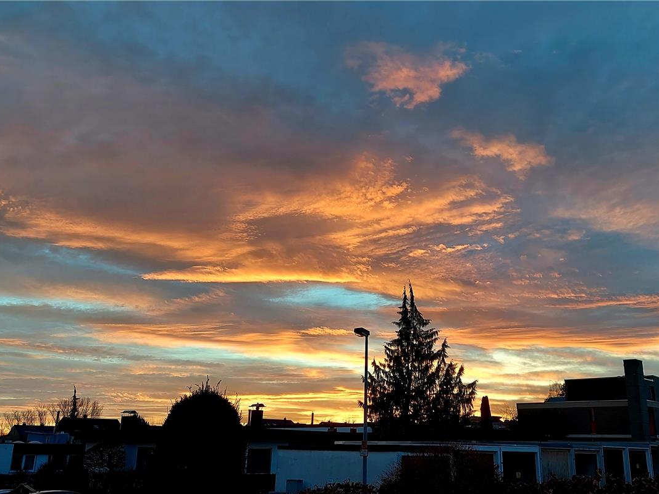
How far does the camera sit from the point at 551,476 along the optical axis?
18.6 metres

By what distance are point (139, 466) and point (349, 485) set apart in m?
25.0

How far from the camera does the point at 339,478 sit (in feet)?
108

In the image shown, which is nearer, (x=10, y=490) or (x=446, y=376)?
(x=10, y=490)

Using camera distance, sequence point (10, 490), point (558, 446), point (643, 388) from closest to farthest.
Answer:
point (10, 490), point (558, 446), point (643, 388)

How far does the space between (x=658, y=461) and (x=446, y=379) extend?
22419 millimetres

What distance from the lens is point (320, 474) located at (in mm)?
33137

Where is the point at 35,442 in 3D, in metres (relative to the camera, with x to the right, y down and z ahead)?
(-27.98, 18.77, 56.73)

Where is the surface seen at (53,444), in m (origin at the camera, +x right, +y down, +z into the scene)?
(-25.30, 18.25, 54.53)

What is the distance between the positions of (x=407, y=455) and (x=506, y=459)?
18984 mm

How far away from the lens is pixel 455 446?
21472mm

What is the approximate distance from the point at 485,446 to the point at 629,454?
22.6m

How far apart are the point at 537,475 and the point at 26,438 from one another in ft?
196

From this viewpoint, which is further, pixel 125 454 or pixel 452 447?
pixel 125 454

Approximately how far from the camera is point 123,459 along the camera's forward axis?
1587 inches

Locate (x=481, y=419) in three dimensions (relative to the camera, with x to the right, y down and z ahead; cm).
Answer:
(1775, 2017, 6582)

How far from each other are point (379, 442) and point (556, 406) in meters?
41.6

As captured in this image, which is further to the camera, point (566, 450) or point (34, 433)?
point (34, 433)

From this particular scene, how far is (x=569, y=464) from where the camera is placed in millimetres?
37231

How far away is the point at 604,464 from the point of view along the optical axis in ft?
135

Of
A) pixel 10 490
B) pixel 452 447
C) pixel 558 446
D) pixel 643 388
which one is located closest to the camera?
pixel 452 447

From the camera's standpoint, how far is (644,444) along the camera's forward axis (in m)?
45.6

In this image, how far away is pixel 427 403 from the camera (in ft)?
210
